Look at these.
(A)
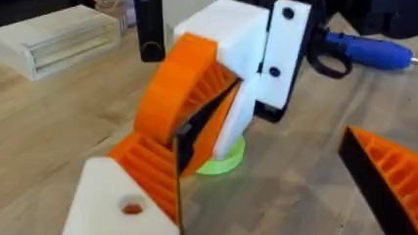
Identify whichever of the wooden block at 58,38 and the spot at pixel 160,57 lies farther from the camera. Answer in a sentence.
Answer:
From the camera's viewpoint, the farther of the wooden block at 58,38 and the spot at pixel 160,57 is the wooden block at 58,38.
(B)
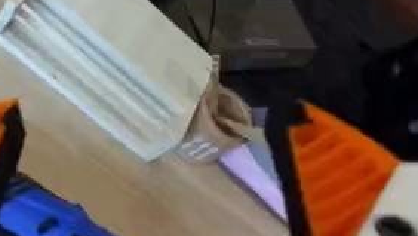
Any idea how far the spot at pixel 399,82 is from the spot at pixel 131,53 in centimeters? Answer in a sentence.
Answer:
The spot at pixel 131,53 lies at a distance from the spot at pixel 399,82 of about 236.6 cm.
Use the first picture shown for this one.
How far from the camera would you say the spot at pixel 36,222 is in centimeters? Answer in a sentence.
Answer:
Measured from the camera, the spot at pixel 36,222 is 33.8 cm away.
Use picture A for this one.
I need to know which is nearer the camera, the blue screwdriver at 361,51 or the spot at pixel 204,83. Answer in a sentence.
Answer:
Looking at the blue screwdriver at 361,51 and the spot at pixel 204,83, the camera sits closer to the spot at pixel 204,83.
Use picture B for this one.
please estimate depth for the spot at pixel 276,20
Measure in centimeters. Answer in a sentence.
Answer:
The estimated depth of the spot at pixel 276,20 from the camera is 221.5 cm.
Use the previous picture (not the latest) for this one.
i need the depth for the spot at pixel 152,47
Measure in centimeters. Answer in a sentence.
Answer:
The distance between the lens and the spot at pixel 152,47 is 36.9 cm.
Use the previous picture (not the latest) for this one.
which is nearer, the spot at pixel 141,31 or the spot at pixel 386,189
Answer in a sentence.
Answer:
Weighing the spot at pixel 141,31 against the spot at pixel 386,189 for camera distance, the nearer is the spot at pixel 386,189.
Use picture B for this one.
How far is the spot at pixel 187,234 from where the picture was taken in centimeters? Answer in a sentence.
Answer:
The z-distance from the camera to the spot at pixel 187,234 is 50.0 cm.
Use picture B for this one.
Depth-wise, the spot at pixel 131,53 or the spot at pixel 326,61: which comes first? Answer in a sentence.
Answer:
Of the spot at pixel 131,53 and the spot at pixel 326,61, nearest the camera position is the spot at pixel 131,53.
